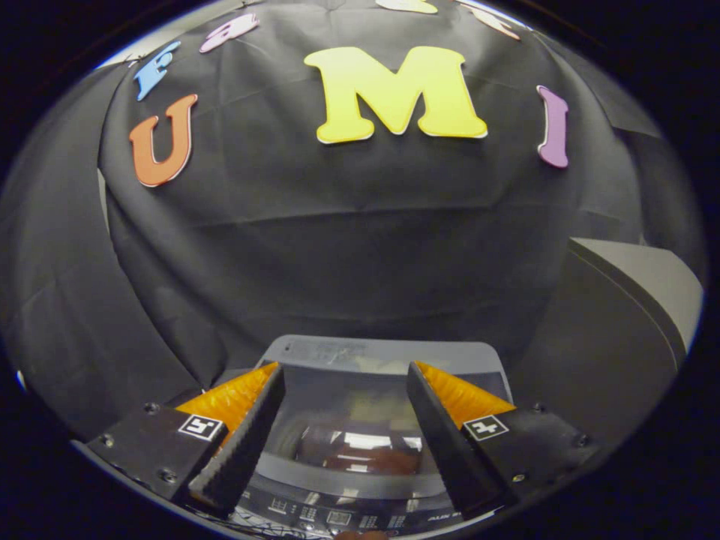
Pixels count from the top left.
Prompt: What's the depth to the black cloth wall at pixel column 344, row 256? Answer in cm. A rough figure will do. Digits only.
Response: 58

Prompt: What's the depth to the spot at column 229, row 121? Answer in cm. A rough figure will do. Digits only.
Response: 41

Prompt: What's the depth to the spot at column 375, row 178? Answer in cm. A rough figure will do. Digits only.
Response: 48

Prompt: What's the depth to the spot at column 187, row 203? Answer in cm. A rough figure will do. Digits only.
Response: 52

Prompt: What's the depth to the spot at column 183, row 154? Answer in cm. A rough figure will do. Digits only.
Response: 44

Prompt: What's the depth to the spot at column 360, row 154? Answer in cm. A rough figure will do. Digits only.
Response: 45

